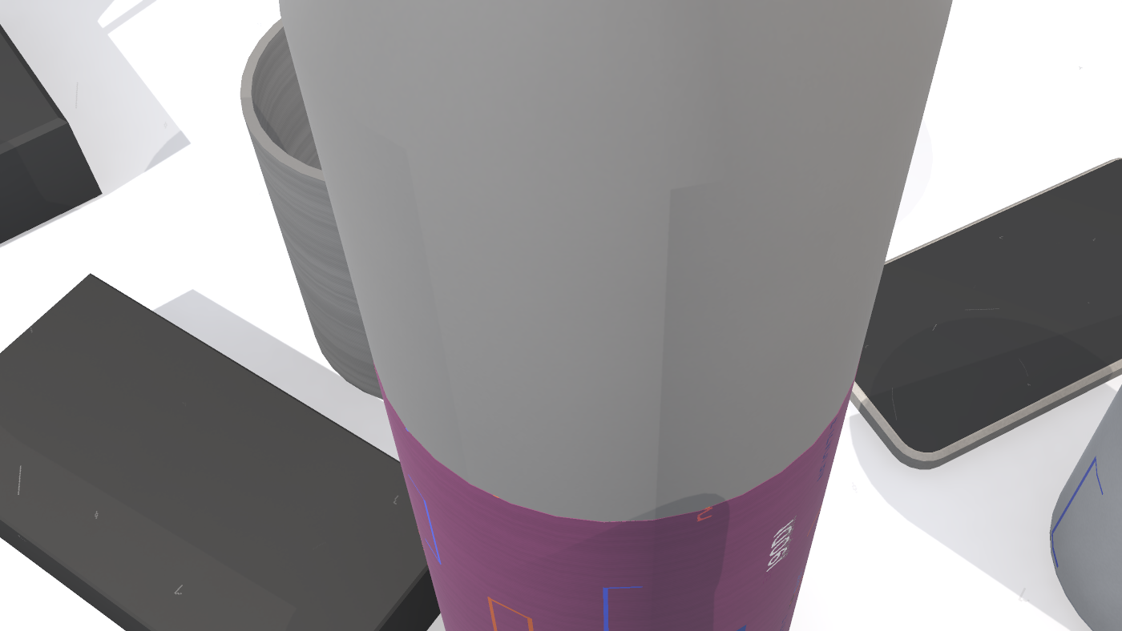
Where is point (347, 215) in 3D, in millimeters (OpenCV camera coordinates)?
(-29, -14, 176)

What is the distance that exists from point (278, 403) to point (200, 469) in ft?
0.094

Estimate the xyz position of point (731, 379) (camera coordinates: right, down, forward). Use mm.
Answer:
(23, 9, 177)

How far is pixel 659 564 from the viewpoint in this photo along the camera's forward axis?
21.7cm

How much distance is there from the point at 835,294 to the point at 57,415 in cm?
26.9

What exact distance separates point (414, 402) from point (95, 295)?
9.05 inches

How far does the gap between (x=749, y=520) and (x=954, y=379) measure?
198mm

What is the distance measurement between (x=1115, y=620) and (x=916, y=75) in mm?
236

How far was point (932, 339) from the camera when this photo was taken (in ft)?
1.317

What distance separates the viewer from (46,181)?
1.451ft

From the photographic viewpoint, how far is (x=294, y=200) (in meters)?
0.340

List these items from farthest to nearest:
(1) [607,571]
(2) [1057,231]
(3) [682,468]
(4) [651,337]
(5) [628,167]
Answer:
(2) [1057,231] > (1) [607,571] > (3) [682,468] > (4) [651,337] > (5) [628,167]

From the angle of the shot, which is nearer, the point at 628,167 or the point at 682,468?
the point at 628,167

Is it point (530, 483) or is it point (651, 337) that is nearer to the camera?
point (651, 337)

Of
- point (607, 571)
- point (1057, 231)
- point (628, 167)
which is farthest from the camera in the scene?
point (1057, 231)

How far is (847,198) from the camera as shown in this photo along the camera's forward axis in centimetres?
15.8

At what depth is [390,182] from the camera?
15.5cm

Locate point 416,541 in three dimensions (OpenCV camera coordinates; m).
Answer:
(-0.039, 0.060, 0.342)

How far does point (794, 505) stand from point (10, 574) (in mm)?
253

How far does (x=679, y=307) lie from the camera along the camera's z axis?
16.0 cm

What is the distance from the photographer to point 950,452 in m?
0.379

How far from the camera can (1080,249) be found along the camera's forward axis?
42.1cm
